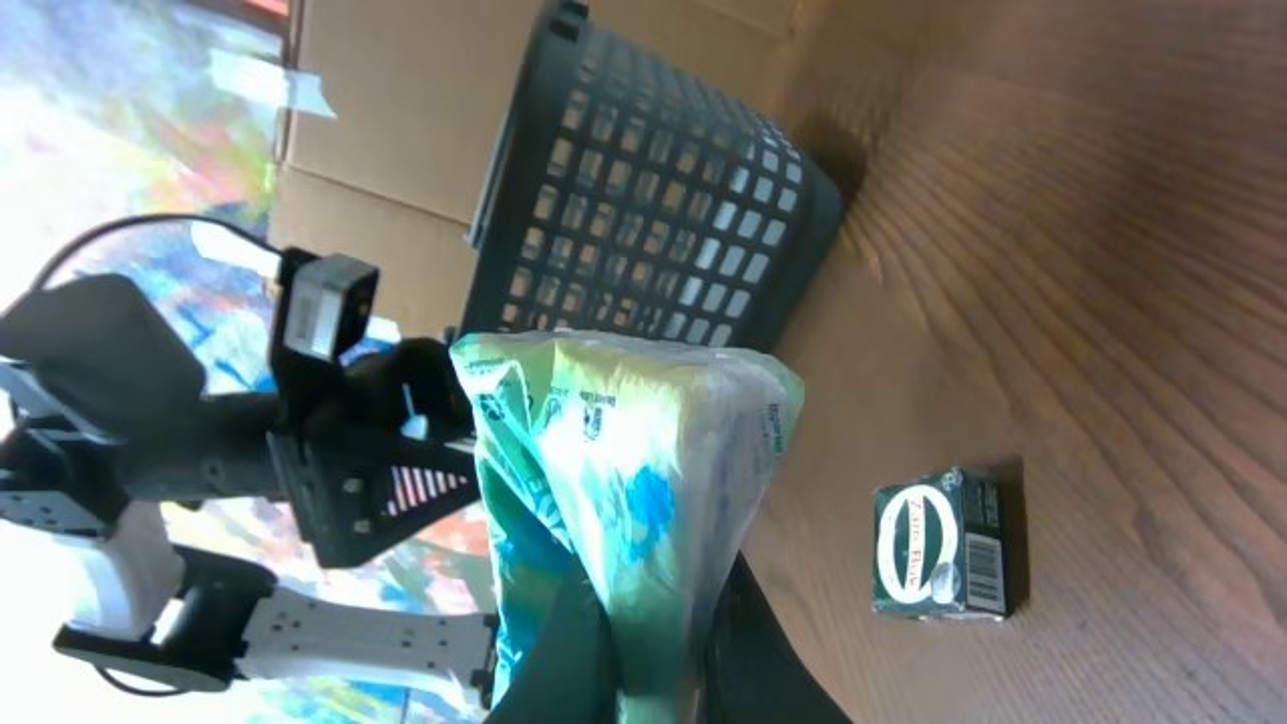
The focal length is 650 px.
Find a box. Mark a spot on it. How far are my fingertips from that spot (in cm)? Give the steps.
Where the fingertips would meet: pixel (636, 598), depth ~ 9.5 cm
Box: pixel (940, 552), depth ~ 29.3 cm
Ahead = object depth - fingertip depth = 29.3 - 9.5 = 19.8 cm
Right of the fingertips ~ 13.7 cm
Down from the fingertips ~ 5.3 cm
Total distance = sqrt(ahead**2 + right**2 + down**2) = sqrt(19.8**2 + 13.7**2 + 5.3**2) = 24.7 cm
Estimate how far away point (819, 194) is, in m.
0.543
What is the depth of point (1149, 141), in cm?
27.9
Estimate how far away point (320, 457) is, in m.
0.281
